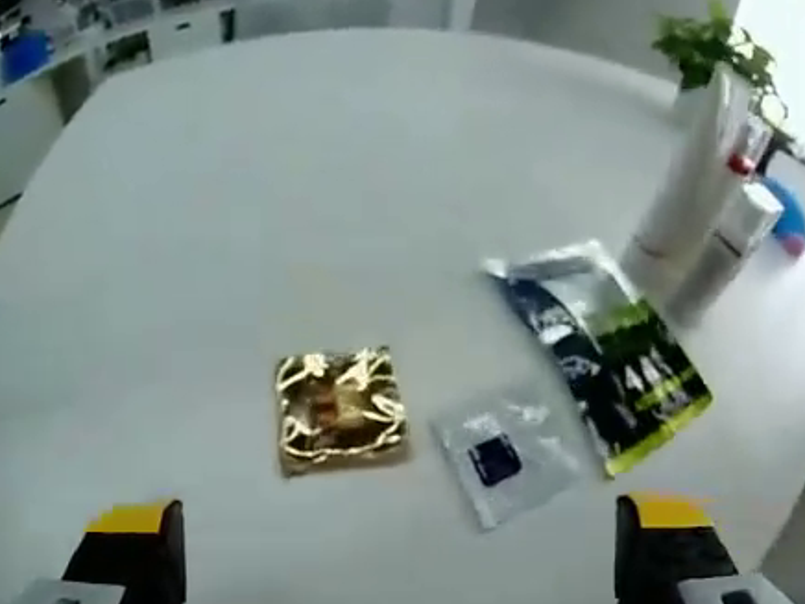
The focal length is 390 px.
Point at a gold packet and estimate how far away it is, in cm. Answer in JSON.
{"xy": [342, 410], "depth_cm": 19.2}
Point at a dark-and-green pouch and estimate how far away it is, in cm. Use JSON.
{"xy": [608, 353], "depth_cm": 21.8}
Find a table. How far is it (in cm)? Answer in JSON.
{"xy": [314, 196], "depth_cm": 29.2}
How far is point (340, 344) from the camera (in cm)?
21.4
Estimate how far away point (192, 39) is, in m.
1.377
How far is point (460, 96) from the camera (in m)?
0.460
